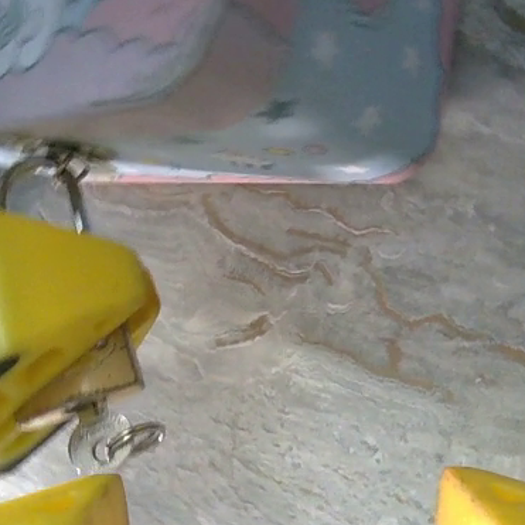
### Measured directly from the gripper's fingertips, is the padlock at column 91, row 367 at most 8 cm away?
yes

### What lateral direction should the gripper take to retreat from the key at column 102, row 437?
right

